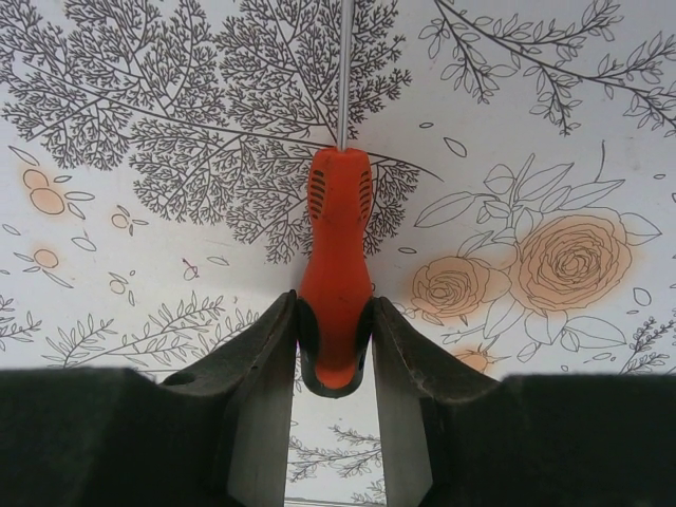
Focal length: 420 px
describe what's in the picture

Two dark gripper fingers are at the handle of a red-orange and black screwdriver, over a white surface printed with line-drawn branches, leaves and orange-tinted flowers.

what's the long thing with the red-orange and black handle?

It looks like a screwdriver.

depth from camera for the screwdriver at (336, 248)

In this image, the depth of the screwdriver at (336, 248) is roughly 12.3 centimeters.

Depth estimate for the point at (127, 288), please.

Looking through the camera, the point at (127, 288) is about 15.6 centimeters away.

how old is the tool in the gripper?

Can't tell its age from a photo.

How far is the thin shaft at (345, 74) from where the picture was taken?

From the lens, the thin shaft at (345, 74) is about 11.5 centimeters away.

